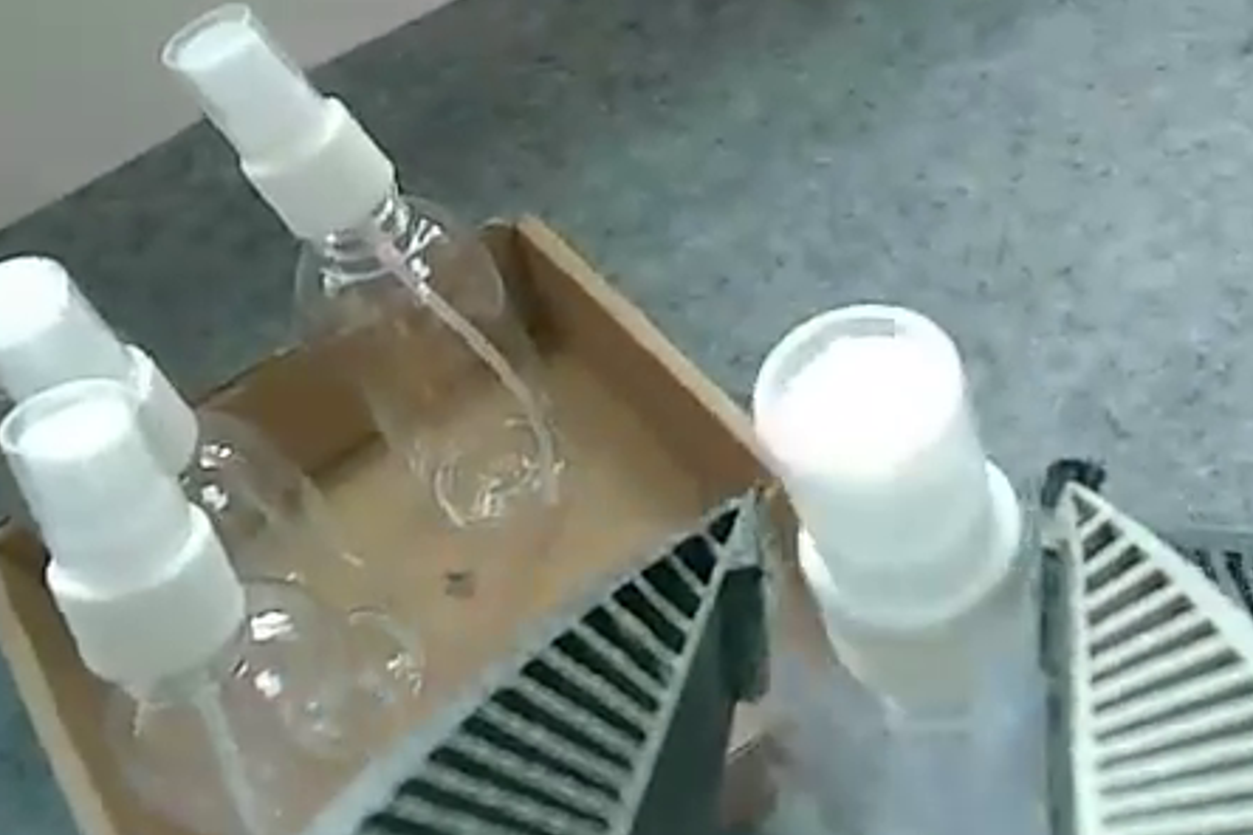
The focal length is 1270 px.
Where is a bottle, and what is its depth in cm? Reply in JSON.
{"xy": [399, 286], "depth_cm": 26.1}
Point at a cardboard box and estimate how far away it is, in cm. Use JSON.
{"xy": [656, 438], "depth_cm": 33.4}
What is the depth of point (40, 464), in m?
0.17
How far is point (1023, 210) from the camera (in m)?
0.37
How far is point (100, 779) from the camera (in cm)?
25.4
